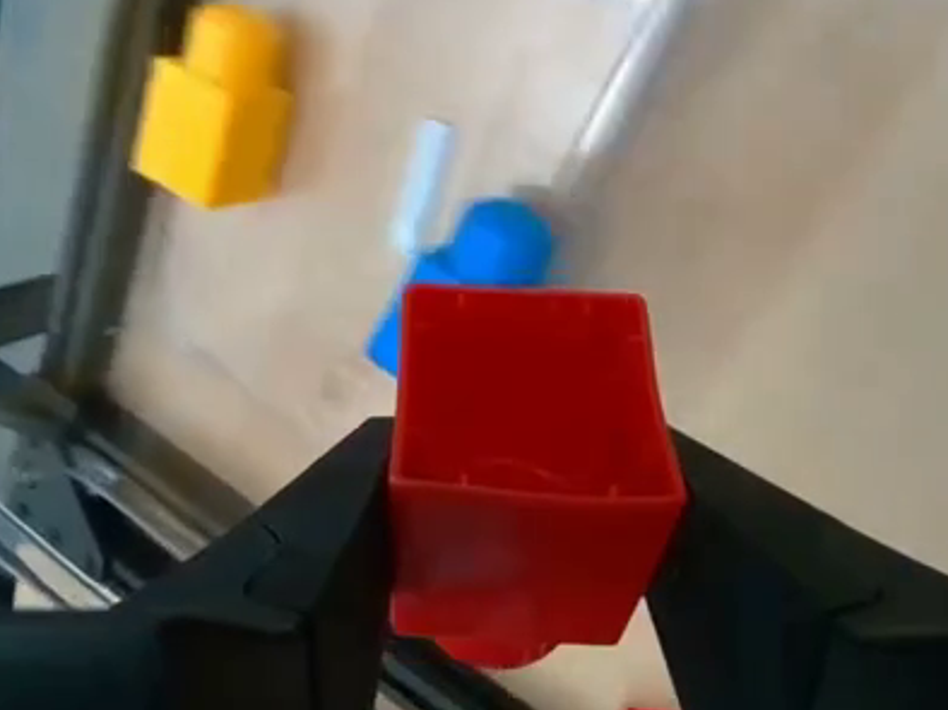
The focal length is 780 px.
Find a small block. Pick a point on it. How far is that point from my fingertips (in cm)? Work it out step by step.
Where the fingertips would meet: pixel (514, 466), depth ~ 11.0 cm
Small block: pixel (525, 468), depth ~ 8.7 cm
Ahead = object depth - fingertip depth = 8.7 - 11.0 = -2.3 cm
Right of the fingertips ~ -0.1 cm
Down from the fingertips ~ -0.4 cm
Distance = sqrt(ahead**2 + right**2 + down**2) = sqrt((-2.3)**2 + (-0.1)**2 + (-0.4)**2) = 2.3 cm
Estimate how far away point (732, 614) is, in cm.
7.4
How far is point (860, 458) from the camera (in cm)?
21.4
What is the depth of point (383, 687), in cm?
29.4
